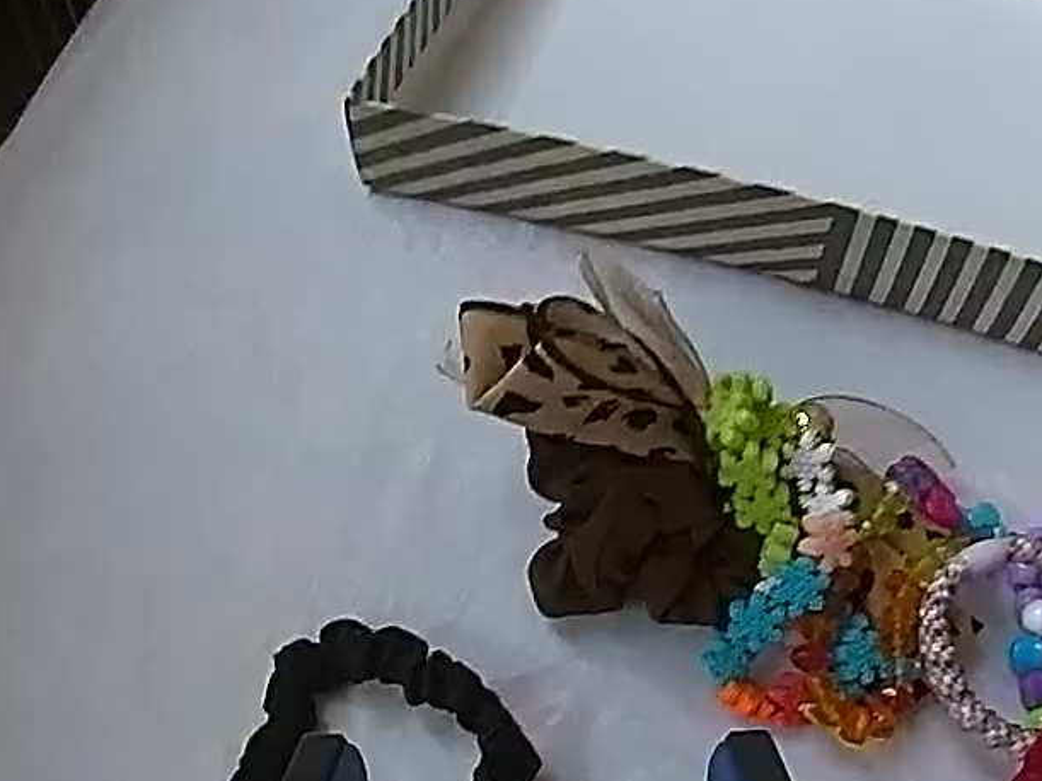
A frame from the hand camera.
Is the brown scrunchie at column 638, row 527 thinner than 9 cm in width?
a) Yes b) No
a
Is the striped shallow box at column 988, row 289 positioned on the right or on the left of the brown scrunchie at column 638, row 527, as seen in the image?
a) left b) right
b
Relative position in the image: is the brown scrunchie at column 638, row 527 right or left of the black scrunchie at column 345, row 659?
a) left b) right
b
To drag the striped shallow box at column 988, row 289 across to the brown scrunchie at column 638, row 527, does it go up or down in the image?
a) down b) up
a
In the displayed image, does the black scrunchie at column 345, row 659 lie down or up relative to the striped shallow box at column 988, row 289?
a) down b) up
a
